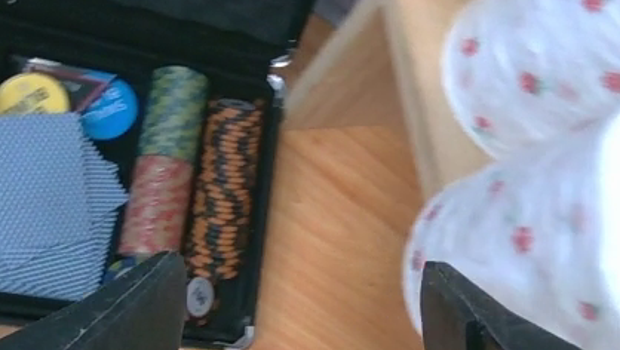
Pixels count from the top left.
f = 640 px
I'd like the distance from the camera to the spot at pixel (583, 141). Tell me briefly. Estimated at 20.0cm.
Find the distance between the spot at pixel (252, 251) and the spot at pixel (97, 97). Tell me briefly. Straight line: 15.4cm.
I'd like the distance from the camera to the spot at pixel (252, 251). Tell me briefly. About 44.6cm.
Let me know the depth of the spot at pixel (82, 12). Tell me briefly. Looks like 44.9cm.
What is the distance between the camera and the spot at pixel (190, 30)? Tell me briefly. Looks like 46.9cm.
